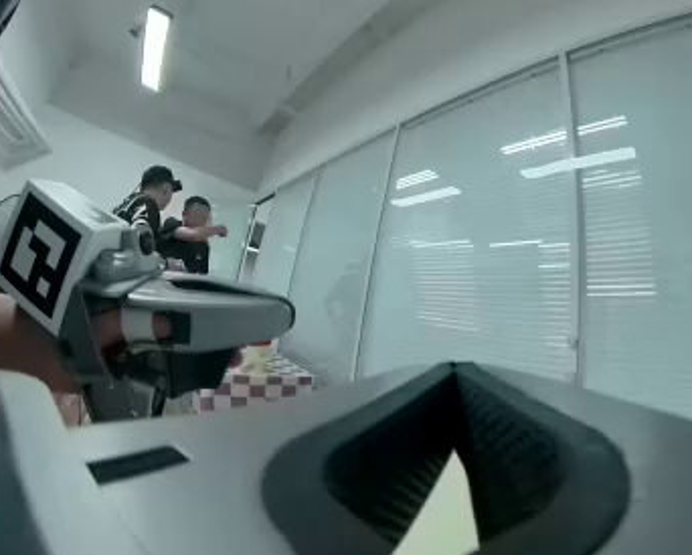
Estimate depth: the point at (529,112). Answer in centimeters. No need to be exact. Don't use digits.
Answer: Ninety-five centimetres
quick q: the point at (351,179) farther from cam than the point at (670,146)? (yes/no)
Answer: Yes
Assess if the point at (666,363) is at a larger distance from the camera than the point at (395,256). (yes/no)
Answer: No
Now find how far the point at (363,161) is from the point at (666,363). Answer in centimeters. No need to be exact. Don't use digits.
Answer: One hundred eighty-nine centimetres
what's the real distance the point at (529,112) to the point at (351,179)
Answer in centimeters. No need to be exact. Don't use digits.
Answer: One hundred twenty-six centimetres
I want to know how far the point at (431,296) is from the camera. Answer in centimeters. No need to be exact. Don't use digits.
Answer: One hundred twenty-six centimetres
